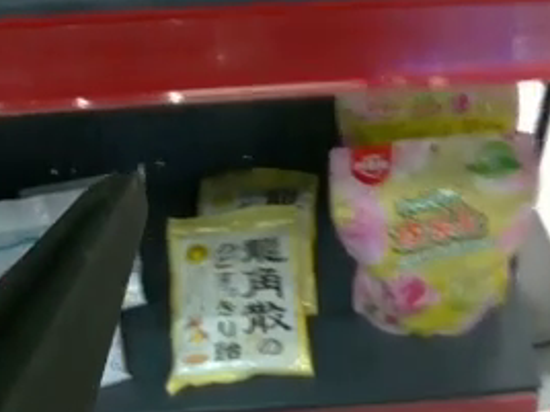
The yellow packet at (239, 337) has a width of 0.128 m.
